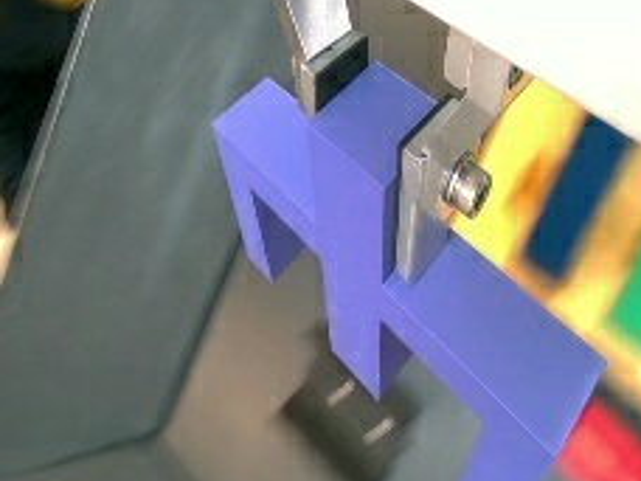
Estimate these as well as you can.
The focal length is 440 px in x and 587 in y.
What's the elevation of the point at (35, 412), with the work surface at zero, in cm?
10.2

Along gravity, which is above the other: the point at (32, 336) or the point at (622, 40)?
point at (622, 40)

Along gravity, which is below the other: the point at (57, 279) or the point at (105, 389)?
point at (105, 389)

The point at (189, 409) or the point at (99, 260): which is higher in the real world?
point at (99, 260)

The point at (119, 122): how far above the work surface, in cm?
11.5

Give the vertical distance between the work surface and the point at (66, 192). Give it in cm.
13.2

